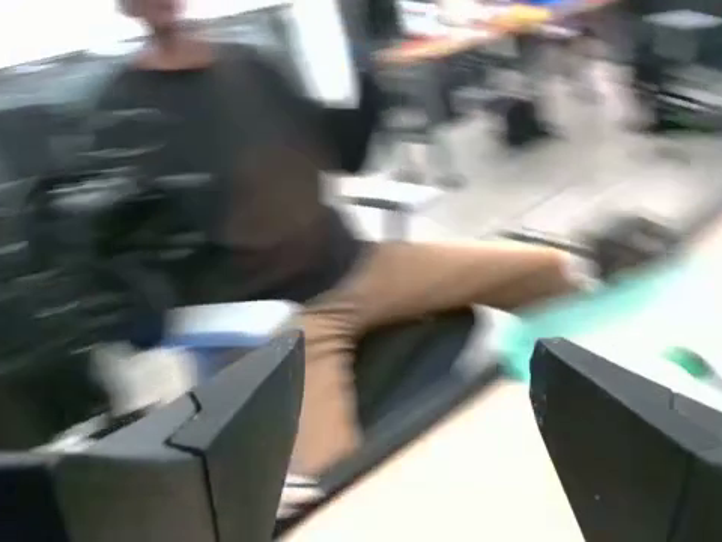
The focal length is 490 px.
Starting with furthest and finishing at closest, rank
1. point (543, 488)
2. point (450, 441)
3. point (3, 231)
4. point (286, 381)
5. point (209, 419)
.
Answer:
point (3, 231) → point (450, 441) → point (543, 488) → point (286, 381) → point (209, 419)

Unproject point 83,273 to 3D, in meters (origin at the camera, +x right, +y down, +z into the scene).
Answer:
(-0.239, 0.002, 0.426)

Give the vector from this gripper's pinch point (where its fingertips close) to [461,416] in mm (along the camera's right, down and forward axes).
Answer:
(55, 81, 223)

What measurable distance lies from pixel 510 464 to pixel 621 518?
232mm

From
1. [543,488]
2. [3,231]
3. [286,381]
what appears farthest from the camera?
[3,231]

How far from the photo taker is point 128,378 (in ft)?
1.59

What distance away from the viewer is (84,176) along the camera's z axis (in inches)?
18.45

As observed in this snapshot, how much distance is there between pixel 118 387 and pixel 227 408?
44.6 centimetres

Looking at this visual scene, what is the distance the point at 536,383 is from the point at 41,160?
49.4cm

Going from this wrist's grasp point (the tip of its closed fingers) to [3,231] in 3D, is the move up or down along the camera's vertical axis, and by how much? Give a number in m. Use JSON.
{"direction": "up", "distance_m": 0.049}

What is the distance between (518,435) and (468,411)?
0.132ft

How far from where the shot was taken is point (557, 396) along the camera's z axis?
8.7 centimetres

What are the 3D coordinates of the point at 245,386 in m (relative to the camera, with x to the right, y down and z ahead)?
(-0.018, 0.018, 0.078)

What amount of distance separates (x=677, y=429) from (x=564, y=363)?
0.082 ft

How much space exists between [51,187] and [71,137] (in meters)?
0.07

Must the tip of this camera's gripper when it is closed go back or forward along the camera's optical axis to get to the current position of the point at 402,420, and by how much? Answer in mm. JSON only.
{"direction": "forward", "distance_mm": 231}

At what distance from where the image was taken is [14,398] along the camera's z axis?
395 mm

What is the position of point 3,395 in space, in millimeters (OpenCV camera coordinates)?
(-282, 98, 391)

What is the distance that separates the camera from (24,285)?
38.4cm

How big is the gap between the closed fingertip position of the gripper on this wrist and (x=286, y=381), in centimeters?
3.3

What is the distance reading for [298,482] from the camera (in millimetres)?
306

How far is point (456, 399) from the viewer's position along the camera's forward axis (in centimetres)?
34.0

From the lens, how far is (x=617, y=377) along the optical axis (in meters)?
0.08

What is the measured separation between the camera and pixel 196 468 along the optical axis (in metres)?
0.06

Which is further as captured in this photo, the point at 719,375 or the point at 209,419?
the point at 719,375

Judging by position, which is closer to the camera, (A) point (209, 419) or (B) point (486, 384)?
(A) point (209, 419)

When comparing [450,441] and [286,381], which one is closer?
[286,381]
